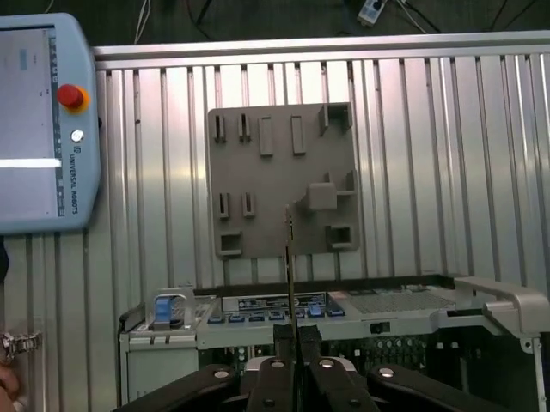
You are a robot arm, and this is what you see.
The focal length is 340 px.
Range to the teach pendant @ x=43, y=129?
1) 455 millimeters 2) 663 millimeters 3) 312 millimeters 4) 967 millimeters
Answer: 1
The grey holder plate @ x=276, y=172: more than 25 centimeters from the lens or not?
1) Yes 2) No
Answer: 1
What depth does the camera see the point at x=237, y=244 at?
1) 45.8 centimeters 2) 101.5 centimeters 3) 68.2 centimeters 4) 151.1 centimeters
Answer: 1
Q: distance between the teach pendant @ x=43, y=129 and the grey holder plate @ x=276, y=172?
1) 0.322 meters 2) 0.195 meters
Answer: 1
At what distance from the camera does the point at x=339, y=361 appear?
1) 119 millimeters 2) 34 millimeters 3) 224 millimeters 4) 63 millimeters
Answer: 1
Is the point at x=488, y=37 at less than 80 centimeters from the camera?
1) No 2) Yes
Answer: 2
